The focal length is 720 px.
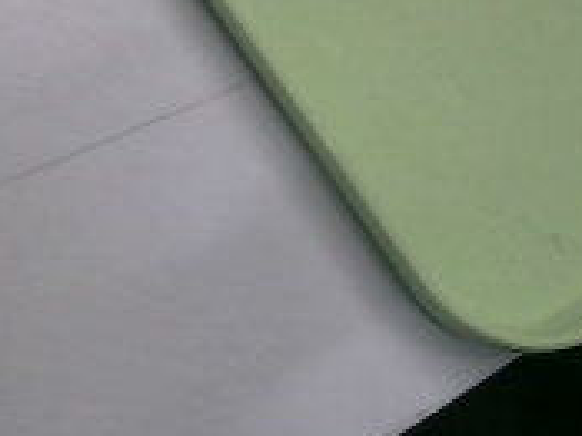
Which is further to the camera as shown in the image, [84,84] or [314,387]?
[84,84]

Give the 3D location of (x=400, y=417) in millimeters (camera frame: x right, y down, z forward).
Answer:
(27, 50, 183)

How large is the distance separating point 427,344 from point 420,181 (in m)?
0.048

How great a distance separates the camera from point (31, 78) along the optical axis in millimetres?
200

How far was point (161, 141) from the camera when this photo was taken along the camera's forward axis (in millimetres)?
202

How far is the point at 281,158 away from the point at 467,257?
2.32 inches

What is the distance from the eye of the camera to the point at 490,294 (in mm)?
202

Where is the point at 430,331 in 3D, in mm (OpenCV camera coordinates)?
(37, 30, 196)

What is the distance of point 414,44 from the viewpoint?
237mm

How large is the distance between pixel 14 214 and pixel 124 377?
0.052m

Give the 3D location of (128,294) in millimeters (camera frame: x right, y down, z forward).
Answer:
(-41, 19, 179)

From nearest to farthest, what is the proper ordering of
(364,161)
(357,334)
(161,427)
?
(161,427) → (357,334) → (364,161)

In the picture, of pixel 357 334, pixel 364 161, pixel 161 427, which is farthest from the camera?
pixel 364 161

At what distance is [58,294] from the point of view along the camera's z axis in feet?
0.570

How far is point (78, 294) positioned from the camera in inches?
6.90

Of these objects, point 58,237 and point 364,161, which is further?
point 364,161

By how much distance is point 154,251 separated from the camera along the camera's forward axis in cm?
18.6

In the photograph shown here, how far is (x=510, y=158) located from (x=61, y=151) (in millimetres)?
132

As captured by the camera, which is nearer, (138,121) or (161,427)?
(161,427)

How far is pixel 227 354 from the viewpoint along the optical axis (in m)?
0.178

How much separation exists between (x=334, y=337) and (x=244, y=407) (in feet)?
0.101

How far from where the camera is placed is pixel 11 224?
0.179 meters
